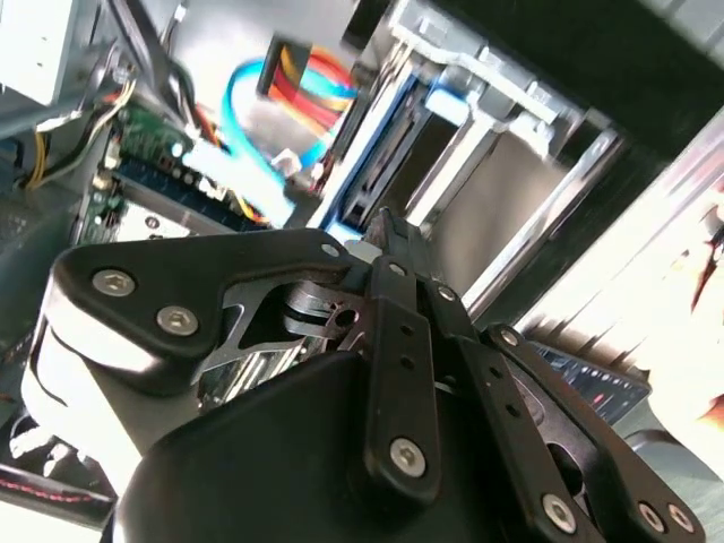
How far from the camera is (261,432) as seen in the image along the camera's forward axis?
0.213 feet

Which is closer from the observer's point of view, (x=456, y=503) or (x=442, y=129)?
(x=456, y=503)

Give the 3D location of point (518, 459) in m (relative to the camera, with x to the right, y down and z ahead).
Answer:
(0.026, 0.031, 0.073)

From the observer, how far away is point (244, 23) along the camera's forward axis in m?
0.303

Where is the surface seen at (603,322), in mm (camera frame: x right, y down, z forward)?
(230, 51, 421)

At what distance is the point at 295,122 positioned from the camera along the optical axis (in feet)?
1.101

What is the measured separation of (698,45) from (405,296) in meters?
0.138

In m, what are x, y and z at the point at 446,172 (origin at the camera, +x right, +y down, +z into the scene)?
(0.037, -0.042, 0.193)

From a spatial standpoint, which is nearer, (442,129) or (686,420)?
(442,129)

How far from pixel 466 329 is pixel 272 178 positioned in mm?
77

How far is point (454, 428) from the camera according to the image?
8.4 cm

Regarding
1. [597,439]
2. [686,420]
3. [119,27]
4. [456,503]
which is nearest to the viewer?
[456,503]

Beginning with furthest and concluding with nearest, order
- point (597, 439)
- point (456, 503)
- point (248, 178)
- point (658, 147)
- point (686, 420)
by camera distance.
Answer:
point (686, 420)
point (658, 147)
point (248, 178)
point (597, 439)
point (456, 503)

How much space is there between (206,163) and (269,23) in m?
0.216

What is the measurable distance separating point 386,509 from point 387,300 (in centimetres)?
4.7

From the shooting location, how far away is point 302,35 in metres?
0.306

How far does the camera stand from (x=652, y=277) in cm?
39.5

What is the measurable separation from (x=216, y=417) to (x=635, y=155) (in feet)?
0.572

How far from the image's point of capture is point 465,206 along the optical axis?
1.066 feet

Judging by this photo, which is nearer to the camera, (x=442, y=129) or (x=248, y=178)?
(x=248, y=178)

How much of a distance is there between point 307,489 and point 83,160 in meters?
0.369

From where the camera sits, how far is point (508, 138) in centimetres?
30.2

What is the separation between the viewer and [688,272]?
1.278ft
